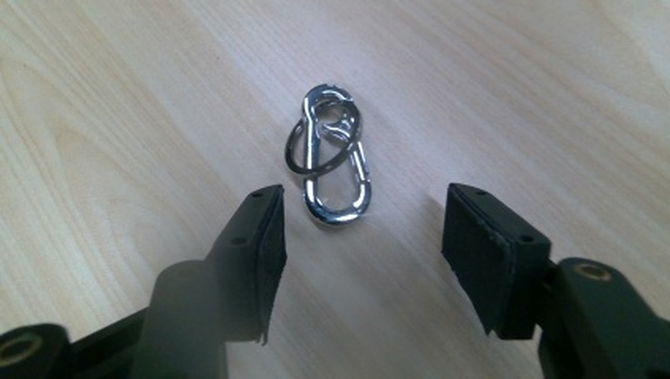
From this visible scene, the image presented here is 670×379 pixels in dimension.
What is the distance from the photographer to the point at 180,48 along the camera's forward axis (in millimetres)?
135

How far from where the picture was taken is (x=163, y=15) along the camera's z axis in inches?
5.43

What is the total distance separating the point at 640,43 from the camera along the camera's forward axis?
0.121 metres

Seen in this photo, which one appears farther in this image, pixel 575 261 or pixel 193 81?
pixel 193 81

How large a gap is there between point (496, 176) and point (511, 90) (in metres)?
0.032

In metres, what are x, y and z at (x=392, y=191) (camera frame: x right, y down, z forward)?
(0.021, 0.000, 0.121)

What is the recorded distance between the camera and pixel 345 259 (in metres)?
0.119

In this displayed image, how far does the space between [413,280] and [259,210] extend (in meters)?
0.062

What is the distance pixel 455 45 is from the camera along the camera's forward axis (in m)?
0.126

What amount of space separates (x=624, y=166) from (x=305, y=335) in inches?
4.84

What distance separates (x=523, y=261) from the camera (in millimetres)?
67

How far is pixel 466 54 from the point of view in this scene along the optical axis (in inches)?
4.94

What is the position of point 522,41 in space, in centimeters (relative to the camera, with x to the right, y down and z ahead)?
(6.9, -5.4, 12.5)

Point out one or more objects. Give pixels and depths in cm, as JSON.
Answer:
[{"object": "small silver carabiner", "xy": [335, 160], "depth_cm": 11.7}]

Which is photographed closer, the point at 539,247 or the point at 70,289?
the point at 539,247

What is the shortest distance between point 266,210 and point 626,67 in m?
0.135

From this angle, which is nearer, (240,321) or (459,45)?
(240,321)

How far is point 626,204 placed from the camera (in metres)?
0.114
